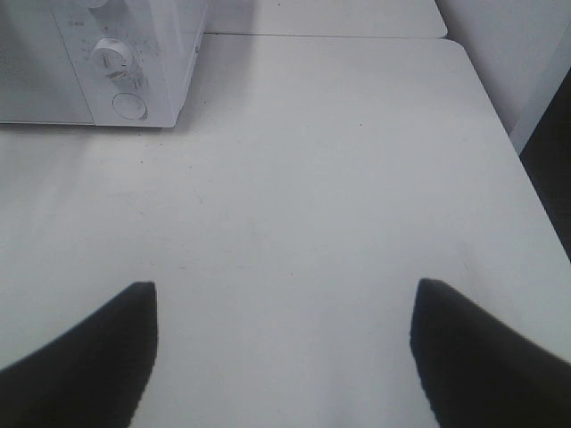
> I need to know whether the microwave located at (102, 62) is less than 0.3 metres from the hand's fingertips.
No
